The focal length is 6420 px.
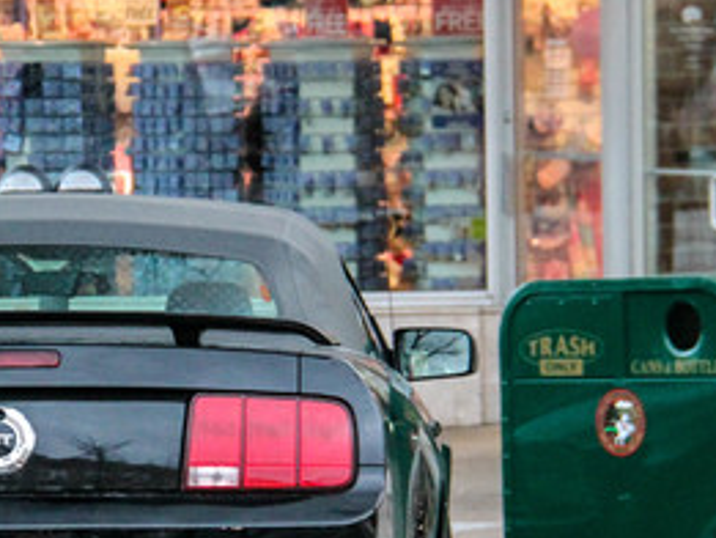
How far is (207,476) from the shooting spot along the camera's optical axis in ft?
43.7

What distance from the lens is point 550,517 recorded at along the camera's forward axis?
17.9 metres

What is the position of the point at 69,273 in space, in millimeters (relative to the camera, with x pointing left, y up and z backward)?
(681, -10, -15183)

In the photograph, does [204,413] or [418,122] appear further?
[418,122]

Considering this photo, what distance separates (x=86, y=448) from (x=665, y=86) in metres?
17.8

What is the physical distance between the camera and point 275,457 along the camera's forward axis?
526 inches

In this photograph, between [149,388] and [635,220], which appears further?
[635,220]

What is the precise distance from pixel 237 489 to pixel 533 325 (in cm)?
444

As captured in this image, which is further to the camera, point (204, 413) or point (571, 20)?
point (571, 20)

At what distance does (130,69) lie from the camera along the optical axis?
3162 cm

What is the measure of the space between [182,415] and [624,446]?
14.3 feet

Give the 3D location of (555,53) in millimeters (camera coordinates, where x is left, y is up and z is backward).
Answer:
(-979, 1068, -31892)

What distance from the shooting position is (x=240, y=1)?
104 ft

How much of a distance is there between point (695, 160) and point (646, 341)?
526 inches

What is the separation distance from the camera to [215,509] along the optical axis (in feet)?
43.6

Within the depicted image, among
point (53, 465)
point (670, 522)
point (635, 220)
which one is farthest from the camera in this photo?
point (635, 220)

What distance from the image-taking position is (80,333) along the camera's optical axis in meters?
13.6

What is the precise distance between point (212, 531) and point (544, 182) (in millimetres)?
18909

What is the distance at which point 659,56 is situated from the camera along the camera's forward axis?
30.9 metres

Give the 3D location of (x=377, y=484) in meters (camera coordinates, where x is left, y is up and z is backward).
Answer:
(-0.04, -0.45, -13.47)

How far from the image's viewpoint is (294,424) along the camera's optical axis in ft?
44.0

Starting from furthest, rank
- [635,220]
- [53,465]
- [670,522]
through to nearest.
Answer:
[635,220] → [670,522] → [53,465]

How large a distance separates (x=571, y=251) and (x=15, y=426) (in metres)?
18.8
